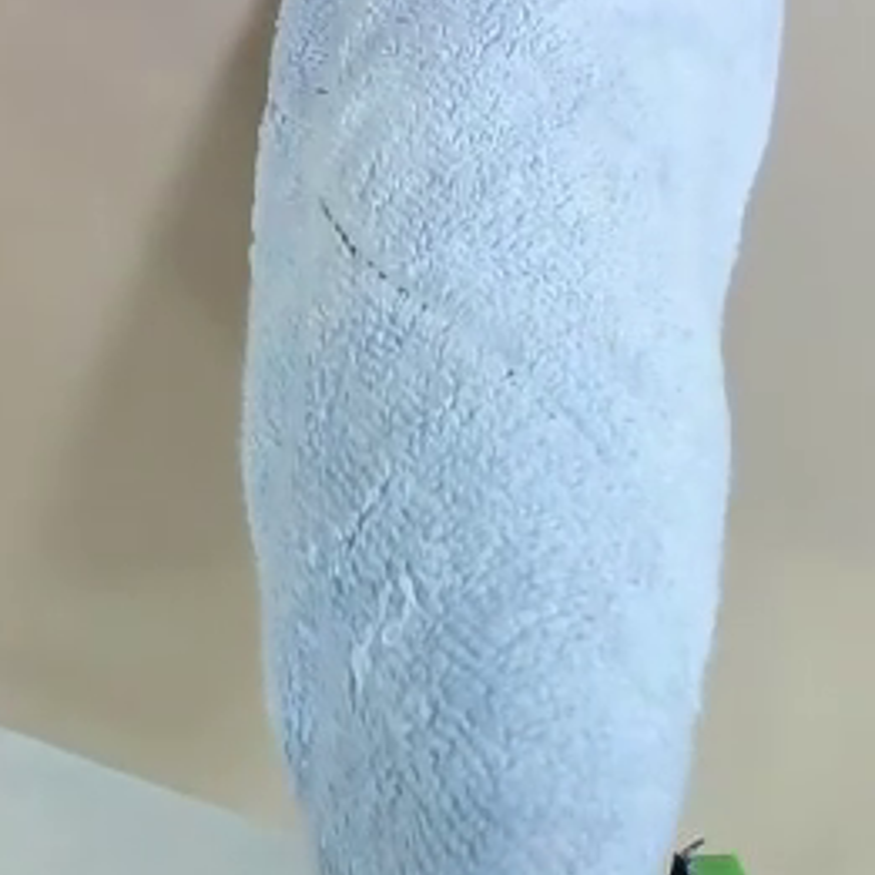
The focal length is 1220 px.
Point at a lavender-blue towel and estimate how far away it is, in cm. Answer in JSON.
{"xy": [524, 417], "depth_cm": 14.0}
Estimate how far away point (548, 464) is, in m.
0.138
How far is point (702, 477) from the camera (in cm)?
14.6
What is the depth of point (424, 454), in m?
0.141
